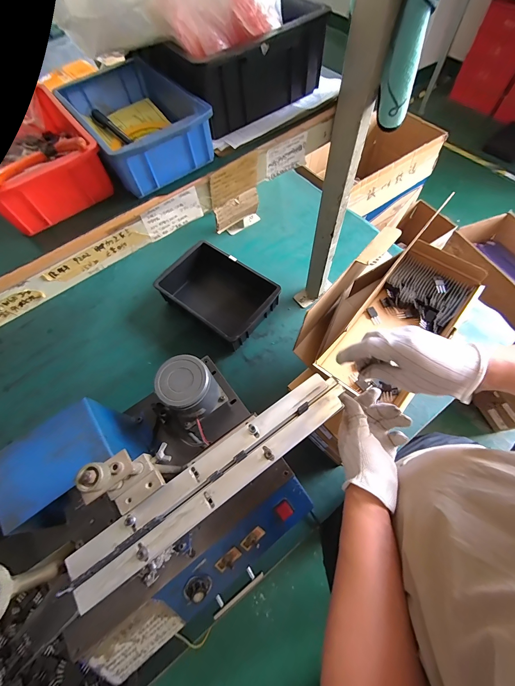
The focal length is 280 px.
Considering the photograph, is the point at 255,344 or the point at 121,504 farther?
the point at 255,344

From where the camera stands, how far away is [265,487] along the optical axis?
43.8 cm

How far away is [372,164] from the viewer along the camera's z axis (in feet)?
4.882

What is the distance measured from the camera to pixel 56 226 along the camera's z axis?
13.80 inches

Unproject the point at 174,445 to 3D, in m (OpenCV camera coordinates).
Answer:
(-0.137, 0.169, 0.467)

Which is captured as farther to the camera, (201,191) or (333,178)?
(333,178)

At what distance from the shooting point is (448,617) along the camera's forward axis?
0.223 m

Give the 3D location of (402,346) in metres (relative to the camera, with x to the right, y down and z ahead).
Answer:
(0.162, 0.003, 0.316)

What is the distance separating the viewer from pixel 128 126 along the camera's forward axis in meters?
0.403

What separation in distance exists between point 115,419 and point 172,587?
255 mm

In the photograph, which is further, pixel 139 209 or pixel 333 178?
pixel 333 178

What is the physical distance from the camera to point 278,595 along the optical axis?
3.570ft

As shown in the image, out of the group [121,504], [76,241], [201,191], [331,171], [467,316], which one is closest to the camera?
[121,504]

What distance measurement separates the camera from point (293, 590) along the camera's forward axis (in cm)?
109.0

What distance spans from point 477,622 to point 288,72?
0.606 m

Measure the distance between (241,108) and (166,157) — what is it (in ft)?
0.419

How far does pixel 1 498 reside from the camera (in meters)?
0.324

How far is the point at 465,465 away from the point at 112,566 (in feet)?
1.302

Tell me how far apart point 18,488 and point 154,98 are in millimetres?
554

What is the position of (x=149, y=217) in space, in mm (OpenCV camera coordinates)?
(-142, -164, 372)

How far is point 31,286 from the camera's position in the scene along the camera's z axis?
1.130 ft

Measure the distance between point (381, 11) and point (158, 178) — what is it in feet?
1.027

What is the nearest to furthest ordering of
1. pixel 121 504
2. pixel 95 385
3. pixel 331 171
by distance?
pixel 121 504, pixel 331 171, pixel 95 385
